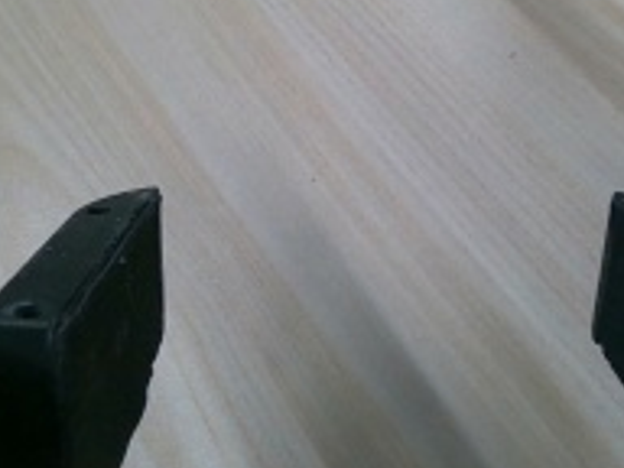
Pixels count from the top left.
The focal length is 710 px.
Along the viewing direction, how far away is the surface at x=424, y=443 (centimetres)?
12.9 centimetres
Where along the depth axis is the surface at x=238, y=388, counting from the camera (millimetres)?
138 millimetres
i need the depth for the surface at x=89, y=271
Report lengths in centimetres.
7.6 centimetres
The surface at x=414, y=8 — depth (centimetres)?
16.0 centimetres
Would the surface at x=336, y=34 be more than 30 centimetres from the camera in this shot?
no
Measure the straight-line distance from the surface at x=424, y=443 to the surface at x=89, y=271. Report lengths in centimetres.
7.7 centimetres
